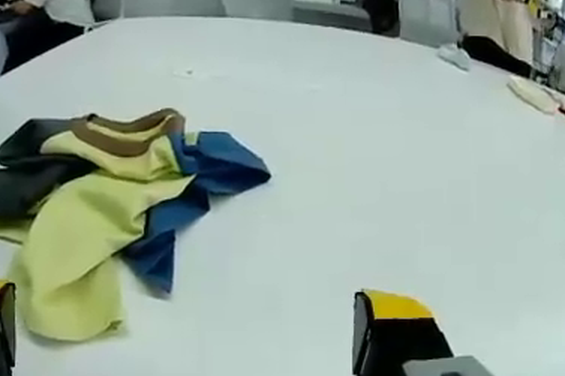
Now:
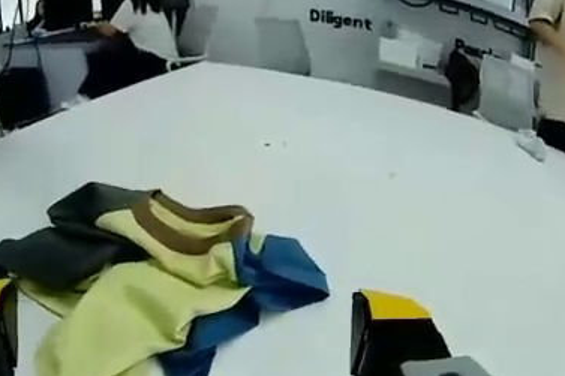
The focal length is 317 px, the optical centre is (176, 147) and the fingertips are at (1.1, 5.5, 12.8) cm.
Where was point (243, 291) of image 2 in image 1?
[188, 179]
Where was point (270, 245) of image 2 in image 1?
[204, 139]
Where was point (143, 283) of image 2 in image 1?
[92, 187]
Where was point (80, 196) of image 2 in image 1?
[22, 133]
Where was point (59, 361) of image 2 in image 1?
[28, 277]
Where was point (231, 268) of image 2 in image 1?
[172, 159]
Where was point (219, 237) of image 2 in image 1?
[155, 135]
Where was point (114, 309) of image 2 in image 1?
[70, 214]
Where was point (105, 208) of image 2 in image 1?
[48, 135]
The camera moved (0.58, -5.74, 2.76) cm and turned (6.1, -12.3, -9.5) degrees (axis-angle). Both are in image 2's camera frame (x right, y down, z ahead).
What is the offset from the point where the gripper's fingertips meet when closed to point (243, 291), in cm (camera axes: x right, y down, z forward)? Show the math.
Match in image 1: (188, 179)
Lens distortion: too large to triangulate
Depth ~ 24.6 cm
Right of the camera ~ 5.7 cm
Down from the camera ~ 12.3 cm
Offset = (right, down, depth) - fingertips = (5.7, 12.3, 24.6) - (1.1, 5.5, 12.8) = (4.6, 6.8, 11.8) cm
Would closing now pinch that exact spot? no
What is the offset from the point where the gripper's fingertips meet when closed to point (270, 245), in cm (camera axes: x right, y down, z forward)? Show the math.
Match in image 1: (204, 139)
Lens distortion: too large to triangulate
Depth ~ 27.6 cm
Right of the camera ~ 8.7 cm
Down from the camera ~ 9.2 cm
Offset = (right, down, depth) - fingertips = (8.7, 9.2, 27.6) - (1.1, 5.5, 12.8) = (7.6, 3.7, 14.8) cm
Would closing now pinch that exact spot? no
